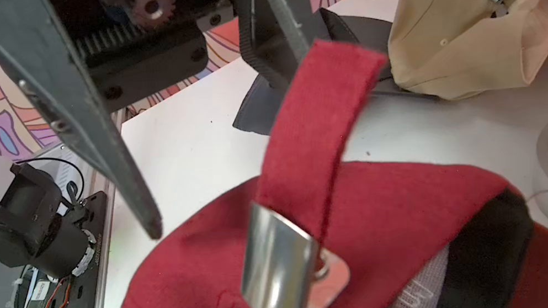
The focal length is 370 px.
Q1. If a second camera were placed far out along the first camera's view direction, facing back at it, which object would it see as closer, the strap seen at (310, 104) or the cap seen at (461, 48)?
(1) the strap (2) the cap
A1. 2

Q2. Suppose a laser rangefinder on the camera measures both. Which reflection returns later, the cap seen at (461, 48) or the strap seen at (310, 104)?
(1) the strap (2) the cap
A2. 2

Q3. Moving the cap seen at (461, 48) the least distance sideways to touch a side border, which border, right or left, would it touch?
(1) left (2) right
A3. 2

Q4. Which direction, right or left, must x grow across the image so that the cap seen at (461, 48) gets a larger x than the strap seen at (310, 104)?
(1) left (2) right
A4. 2

